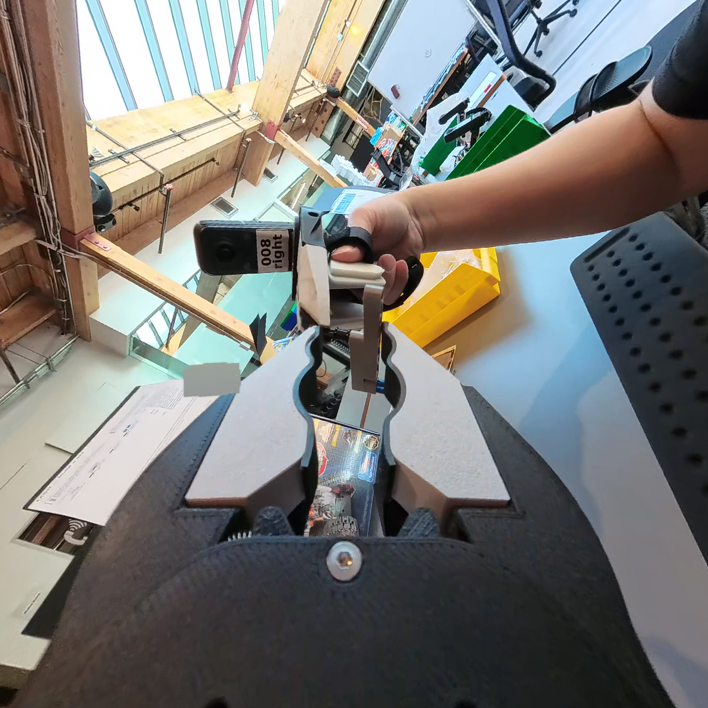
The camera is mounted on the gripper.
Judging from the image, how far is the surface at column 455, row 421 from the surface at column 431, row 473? About 1.9 cm apart.
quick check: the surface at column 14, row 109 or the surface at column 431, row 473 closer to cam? The nearer one is the surface at column 431, row 473.
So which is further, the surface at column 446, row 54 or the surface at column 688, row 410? The surface at column 446, row 54, it's more distant.
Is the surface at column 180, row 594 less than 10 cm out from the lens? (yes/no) Yes
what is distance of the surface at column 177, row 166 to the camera 421.4 cm or so.
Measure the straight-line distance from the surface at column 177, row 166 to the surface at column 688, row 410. Estimated: 554.6 cm.
